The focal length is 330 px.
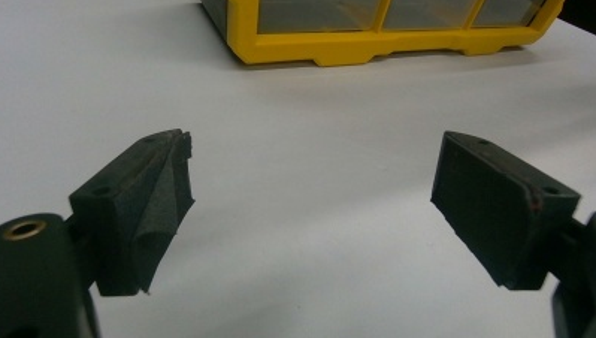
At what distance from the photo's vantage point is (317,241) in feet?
0.504

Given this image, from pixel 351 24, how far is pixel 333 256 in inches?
8.32

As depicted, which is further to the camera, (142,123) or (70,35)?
(70,35)

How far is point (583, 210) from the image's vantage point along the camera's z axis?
0.206 m

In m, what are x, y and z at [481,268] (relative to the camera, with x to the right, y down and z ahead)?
(0.091, 0.049, 0.159)

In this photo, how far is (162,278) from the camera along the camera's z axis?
5.05 inches

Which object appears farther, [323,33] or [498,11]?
[498,11]

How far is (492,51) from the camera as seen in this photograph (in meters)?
0.372

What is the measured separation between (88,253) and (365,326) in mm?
104

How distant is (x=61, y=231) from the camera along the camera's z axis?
0.206 ft

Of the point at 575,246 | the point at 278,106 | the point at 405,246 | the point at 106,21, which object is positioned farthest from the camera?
the point at 106,21

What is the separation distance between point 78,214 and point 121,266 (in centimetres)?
1.4

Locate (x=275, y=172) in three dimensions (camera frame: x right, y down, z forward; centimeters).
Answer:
(-1.3, 0.2, 18.1)

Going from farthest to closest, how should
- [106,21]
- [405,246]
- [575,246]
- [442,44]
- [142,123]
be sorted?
[442,44]
[106,21]
[142,123]
[405,246]
[575,246]

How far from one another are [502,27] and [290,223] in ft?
1.216

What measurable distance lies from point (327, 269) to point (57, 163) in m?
0.142

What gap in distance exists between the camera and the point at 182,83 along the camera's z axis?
228 mm

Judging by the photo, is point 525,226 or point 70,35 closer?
point 525,226

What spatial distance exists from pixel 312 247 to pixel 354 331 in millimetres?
40

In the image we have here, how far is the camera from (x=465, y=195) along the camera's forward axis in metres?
0.088

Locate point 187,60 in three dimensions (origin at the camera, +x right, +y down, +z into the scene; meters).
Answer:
(-0.086, -0.084, 0.251)

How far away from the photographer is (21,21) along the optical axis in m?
0.250

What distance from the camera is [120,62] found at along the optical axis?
233 millimetres
